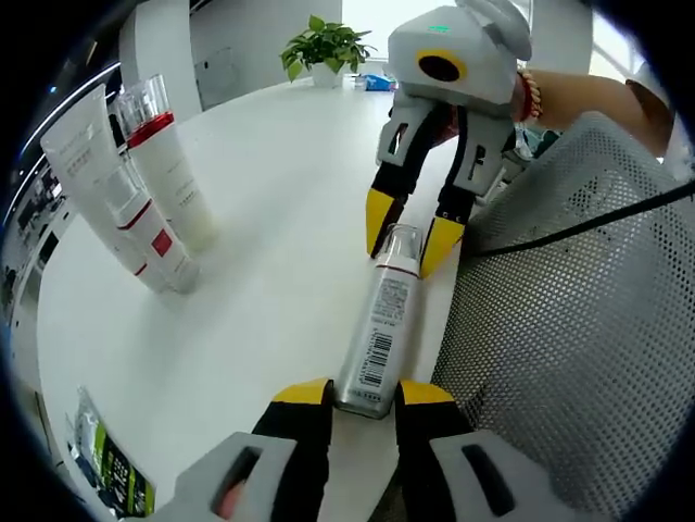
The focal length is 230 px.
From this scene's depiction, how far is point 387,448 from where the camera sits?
100 millimetres

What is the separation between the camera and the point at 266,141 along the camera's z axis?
1.065 feet

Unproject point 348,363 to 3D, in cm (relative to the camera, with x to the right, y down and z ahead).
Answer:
(-0.5, 4.4, 10.7)

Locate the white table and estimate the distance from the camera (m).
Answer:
(272, 283), 0.161 m

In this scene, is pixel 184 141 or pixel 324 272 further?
pixel 184 141

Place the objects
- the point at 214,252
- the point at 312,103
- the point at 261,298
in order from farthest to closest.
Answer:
the point at 312,103 → the point at 214,252 → the point at 261,298

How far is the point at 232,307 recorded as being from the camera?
14.8cm

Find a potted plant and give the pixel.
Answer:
[326,44]

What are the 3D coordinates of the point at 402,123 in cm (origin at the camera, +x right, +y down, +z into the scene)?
(3.2, -10.8, 13.5)

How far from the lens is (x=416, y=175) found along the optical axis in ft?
0.508

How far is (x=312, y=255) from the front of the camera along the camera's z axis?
177mm

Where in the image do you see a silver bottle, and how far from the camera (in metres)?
(381, 321), 0.117 metres

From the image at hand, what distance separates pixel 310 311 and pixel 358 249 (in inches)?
2.51

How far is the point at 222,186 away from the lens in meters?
0.243

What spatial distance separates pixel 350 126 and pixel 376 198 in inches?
11.94

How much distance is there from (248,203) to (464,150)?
21.0cm

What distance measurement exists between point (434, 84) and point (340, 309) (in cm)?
15.8

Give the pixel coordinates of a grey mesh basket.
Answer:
[565, 315]

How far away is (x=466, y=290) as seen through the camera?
0.156 metres

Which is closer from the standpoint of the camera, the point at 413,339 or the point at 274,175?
the point at 413,339

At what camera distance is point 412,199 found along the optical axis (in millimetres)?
222
